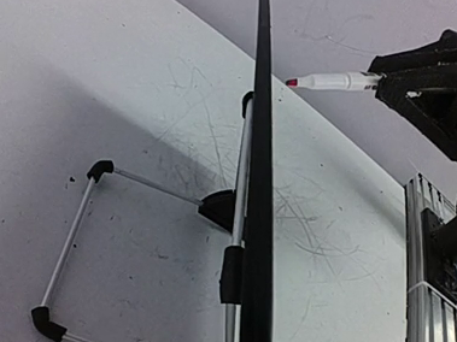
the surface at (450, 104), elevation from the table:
222mm
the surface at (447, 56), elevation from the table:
242mm
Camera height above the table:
251mm
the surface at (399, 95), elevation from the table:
208mm
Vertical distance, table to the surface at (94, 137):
0mm
